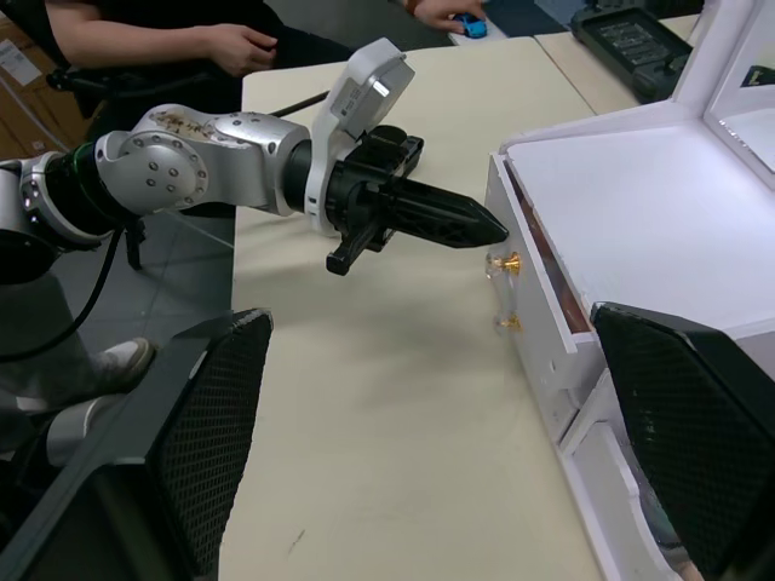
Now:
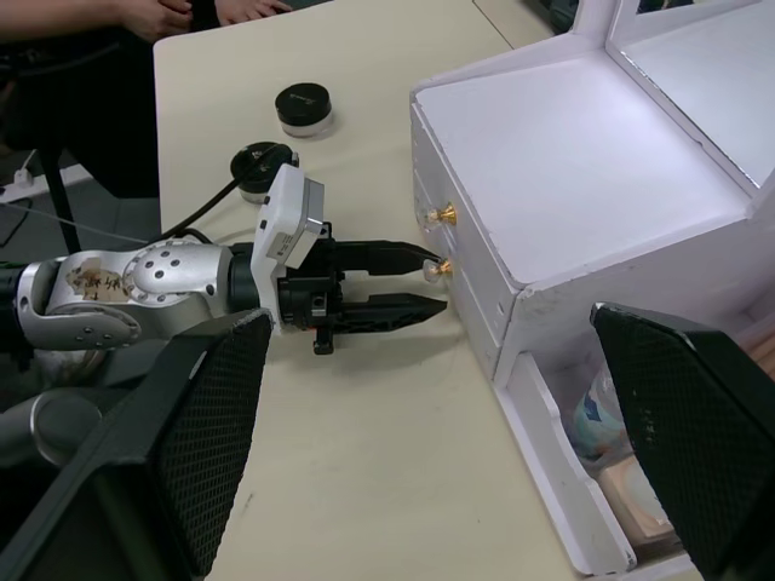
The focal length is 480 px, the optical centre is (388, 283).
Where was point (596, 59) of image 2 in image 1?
[693, 129]
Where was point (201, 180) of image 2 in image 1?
hidden
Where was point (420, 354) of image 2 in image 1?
[482, 407]
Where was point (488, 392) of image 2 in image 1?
[551, 457]
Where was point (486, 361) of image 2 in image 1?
[552, 422]
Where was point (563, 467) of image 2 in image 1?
[639, 553]
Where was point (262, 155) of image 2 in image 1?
hidden
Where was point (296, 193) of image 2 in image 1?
moved
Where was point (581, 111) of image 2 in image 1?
[678, 180]
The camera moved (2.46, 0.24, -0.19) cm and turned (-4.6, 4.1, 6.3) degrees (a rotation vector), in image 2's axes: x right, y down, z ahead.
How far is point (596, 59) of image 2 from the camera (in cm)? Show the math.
Match in image 1: (693, 129)
Lens distortion: small
With the camera's turn undone = (693, 129) rotated by (4.6, -4.1, -6.3) degrees = (635, 62)
Shift in x = 635 - 596 = 39 px
Pixels from centre = 635 - 388 = 247 px
Depth = (focal length * move right - pixels from centre * move ahead) / shift = (480 * 2.46 - 247 * (-0.19)) / 39 = (1180.8 - (-46.93)) / 39 = 1227.73 / 39 = 31.5 cm
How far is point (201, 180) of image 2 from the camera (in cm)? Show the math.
Match in image 1: hidden, so can't triangulate
Estimated depth ~ 43.5 cm
